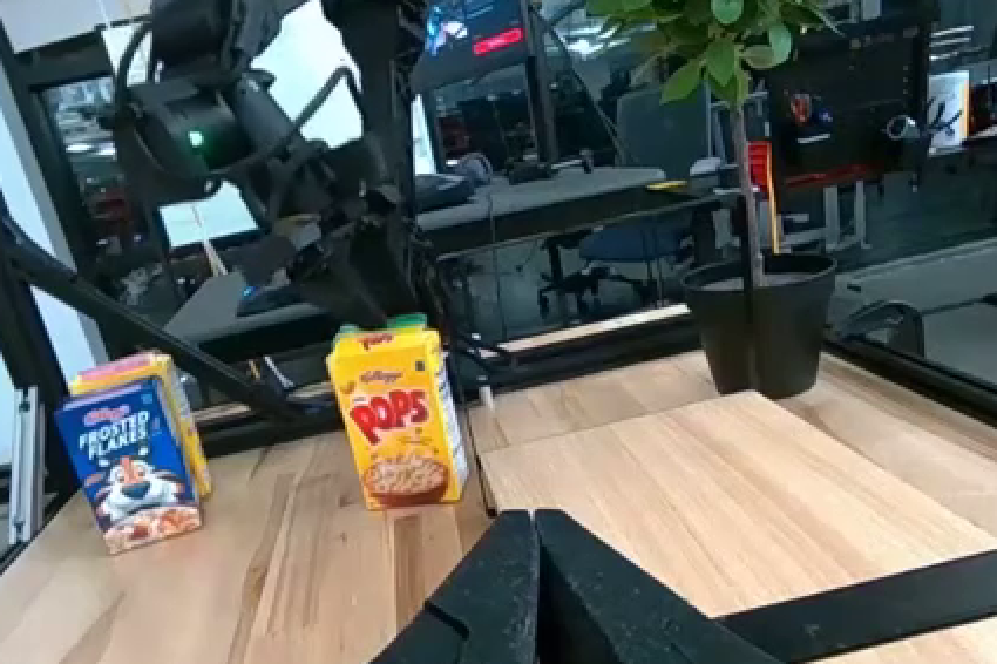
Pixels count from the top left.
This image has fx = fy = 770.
- Which direction, left or right, aligns the end effector with the yellow box at (388, 371)?
- left
